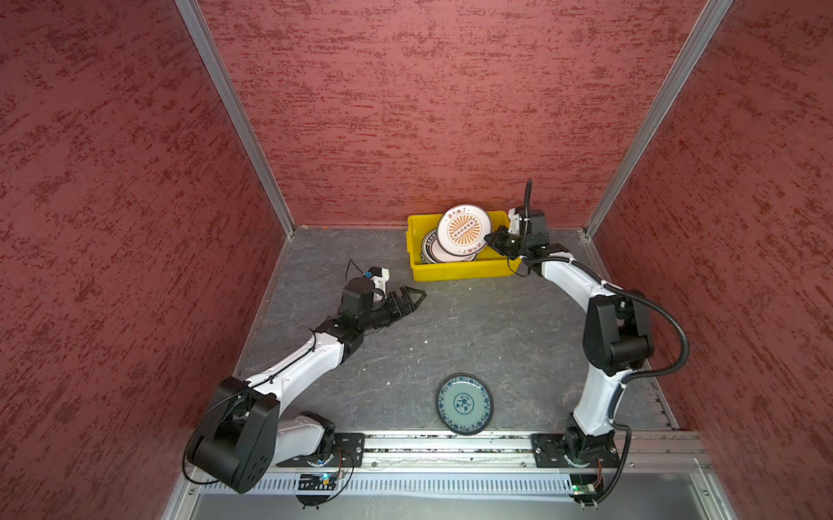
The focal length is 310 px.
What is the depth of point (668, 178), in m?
0.89
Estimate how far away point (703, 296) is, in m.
0.77
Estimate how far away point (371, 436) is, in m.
0.79
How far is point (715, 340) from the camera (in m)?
0.73
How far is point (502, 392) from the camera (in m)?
0.85
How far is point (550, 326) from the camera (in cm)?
97.9
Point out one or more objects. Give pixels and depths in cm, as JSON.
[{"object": "teal patterned small plate", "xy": [465, 401], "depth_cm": 82.7}, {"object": "white slotted cable duct", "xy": [559, 483], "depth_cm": 71.6}]
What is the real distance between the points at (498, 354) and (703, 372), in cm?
49.1
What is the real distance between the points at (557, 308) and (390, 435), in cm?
63.3
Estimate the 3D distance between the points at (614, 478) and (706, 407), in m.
0.29
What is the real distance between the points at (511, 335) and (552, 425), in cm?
25.5
